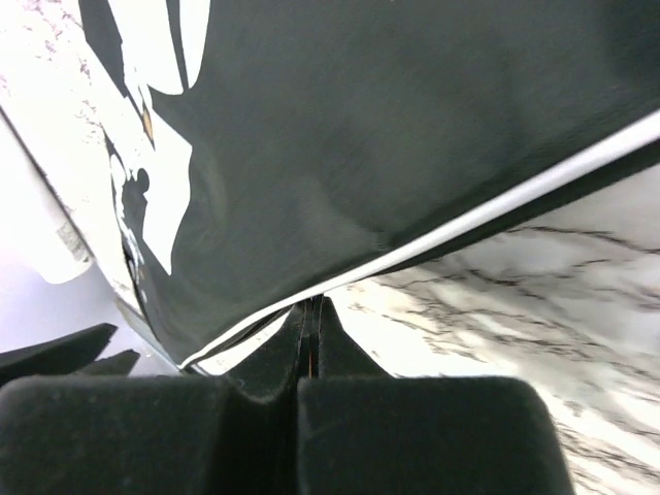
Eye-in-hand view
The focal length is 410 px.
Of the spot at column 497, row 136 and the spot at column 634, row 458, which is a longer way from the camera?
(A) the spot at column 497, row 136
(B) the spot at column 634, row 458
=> (B) the spot at column 634, row 458
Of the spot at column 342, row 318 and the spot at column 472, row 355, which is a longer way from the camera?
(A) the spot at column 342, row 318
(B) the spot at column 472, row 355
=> (A) the spot at column 342, row 318
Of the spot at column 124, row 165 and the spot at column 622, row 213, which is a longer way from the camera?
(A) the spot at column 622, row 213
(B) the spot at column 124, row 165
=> (B) the spot at column 124, row 165
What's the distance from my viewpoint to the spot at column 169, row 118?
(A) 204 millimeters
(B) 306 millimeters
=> (A) 204 millimeters
